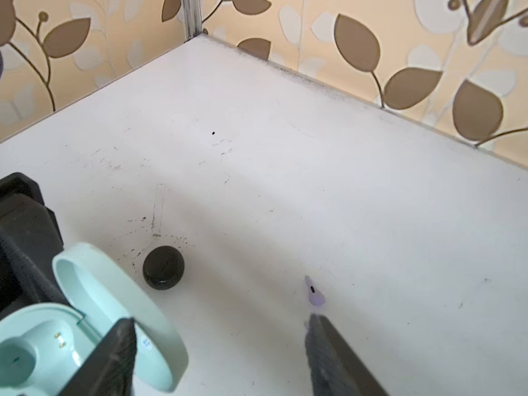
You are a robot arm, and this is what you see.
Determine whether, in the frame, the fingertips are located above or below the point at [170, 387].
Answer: Above.
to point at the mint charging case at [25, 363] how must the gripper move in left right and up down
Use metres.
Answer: Left: 0.068 metres, down: 0.021 metres.
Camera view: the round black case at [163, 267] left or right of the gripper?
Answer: Left.
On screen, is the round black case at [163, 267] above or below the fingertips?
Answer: Above.
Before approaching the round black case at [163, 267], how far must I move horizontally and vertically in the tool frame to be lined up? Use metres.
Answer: Left: 0.064 metres, down: 0.179 metres.
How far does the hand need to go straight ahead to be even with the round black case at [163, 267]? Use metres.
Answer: ~0.205 metres.
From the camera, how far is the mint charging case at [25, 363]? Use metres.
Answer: ~0.107 metres.
